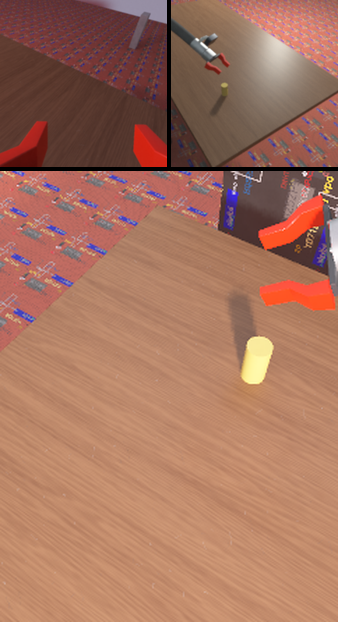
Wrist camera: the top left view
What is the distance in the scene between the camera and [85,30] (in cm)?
256.0

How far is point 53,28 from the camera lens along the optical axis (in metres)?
2.427

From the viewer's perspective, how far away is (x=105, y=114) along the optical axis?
0.373 meters

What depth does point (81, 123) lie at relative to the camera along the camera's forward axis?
34.4 cm

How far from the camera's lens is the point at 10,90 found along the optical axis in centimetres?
37.4

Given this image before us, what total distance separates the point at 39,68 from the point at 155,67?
1.824m

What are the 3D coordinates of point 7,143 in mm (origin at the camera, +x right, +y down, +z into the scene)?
(-140, 109, 281)

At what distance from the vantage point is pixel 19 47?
0.538 meters

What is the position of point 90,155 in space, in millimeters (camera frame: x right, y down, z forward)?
(13, 131, 296)

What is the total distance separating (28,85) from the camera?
400 millimetres

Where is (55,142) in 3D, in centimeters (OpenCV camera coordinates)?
(-5.5, 11.2, 30.0)

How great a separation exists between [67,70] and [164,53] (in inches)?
90.10

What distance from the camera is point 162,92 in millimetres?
1570

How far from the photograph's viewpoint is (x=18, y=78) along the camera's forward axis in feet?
1.354
